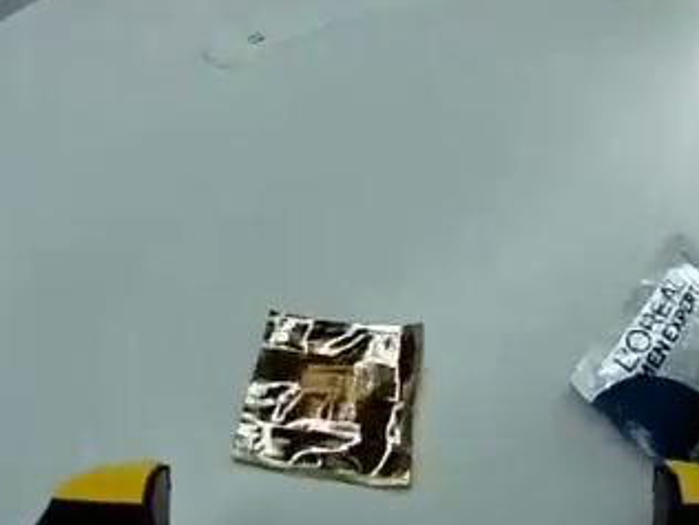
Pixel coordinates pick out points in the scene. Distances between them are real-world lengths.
Distance (pixel (574,417), pixel (501,470)): 3.6 cm.
more remote of pixel (574,417) and pixel (25,127): Pixel (25,127).
pixel (432,5) depth (from camera): 38.6 cm.
sensor-to-pixel (613,437) distance: 15.0 cm.
camera-to-pixel (501,470) distance: 14.8 cm.
range to pixel (310,413): 16.7 cm.
straight-line distance pixel (299,43) to pixel (310,413): 29.1 cm.
measured depth of pixel (299,43): 34.4 cm.
